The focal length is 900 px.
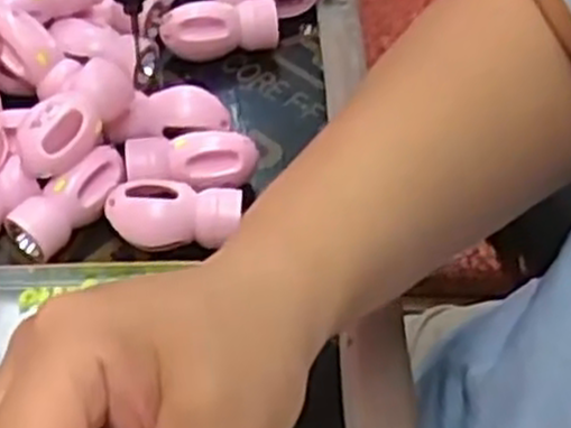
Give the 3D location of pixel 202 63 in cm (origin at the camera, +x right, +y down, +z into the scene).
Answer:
(-5.1, -9.0, 53.2)

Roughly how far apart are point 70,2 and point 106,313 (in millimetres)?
312

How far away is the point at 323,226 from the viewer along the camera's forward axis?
0.982 ft

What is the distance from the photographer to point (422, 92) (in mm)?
356

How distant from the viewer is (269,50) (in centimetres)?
53.9

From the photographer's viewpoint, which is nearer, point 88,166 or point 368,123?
point 368,123

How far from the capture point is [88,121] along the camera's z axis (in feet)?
1.417

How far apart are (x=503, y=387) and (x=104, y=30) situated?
293 millimetres

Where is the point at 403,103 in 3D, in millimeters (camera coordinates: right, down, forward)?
(43, -42, 352)

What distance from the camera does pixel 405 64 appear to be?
37.1 centimetres

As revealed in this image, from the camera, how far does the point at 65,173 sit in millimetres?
431

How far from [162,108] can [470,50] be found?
0.571ft

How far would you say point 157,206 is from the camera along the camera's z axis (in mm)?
432

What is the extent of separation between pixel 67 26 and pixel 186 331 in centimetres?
31.5

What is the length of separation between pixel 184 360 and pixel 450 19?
206 millimetres

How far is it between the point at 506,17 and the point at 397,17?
0.662 metres

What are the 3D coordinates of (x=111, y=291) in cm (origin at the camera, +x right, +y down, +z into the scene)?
(-5.1, 2.2, 25.6)

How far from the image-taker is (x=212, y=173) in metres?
0.453

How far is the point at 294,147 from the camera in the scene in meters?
0.503
